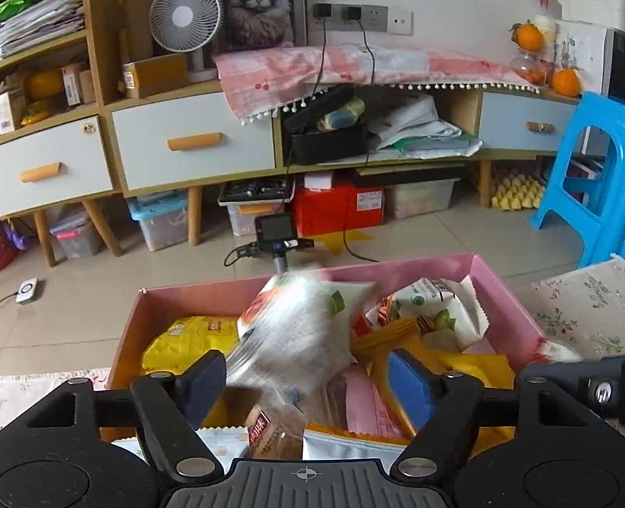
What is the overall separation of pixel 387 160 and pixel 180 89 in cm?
51.7

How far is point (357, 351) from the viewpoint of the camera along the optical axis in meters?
0.206

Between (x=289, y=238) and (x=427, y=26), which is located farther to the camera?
(x=427, y=26)

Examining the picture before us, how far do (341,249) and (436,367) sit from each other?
76.0 centimetres

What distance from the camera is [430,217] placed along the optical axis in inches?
41.72

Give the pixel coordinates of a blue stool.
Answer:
(612,179)

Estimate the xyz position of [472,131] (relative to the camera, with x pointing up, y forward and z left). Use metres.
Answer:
(0.338, 0.934, -0.436)

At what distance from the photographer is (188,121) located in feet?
2.519

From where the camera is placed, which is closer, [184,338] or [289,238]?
[184,338]

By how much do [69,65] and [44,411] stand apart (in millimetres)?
1015

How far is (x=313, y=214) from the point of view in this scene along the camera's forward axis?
96.4 cm

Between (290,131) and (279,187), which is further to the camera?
(279,187)

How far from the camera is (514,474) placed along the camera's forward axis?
5.1cm

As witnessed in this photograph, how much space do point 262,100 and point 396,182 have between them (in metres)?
0.410

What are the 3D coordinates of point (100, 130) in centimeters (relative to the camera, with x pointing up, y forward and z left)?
(28.2, 72.2, 47.4)

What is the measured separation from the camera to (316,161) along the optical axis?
88.2 cm

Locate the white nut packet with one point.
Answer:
(302,326)

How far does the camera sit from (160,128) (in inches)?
29.87

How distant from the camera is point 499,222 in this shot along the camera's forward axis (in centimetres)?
104.2

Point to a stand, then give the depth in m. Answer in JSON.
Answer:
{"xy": [280, 240], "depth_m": 0.771}

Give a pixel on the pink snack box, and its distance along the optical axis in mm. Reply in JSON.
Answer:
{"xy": [186, 301], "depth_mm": 252}
